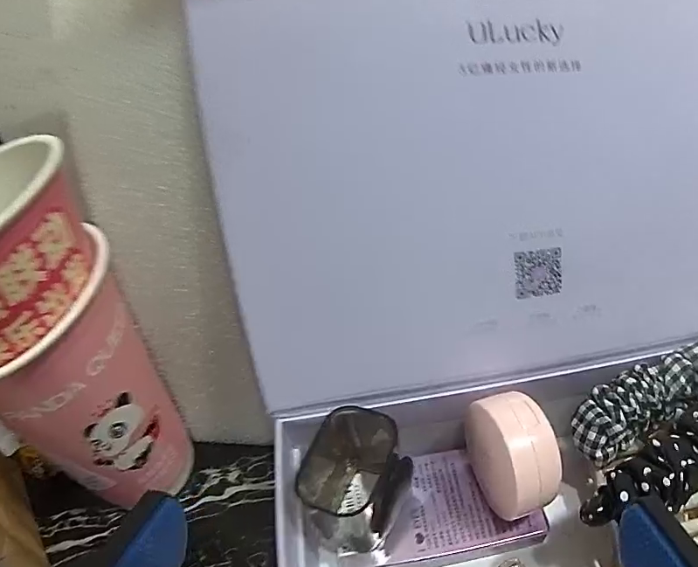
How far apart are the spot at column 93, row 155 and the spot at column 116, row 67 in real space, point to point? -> 36 mm
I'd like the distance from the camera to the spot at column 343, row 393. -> 211 mm
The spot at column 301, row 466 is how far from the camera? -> 194 mm
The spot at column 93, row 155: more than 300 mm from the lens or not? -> no
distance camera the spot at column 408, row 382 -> 210 mm
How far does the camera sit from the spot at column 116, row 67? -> 178 mm
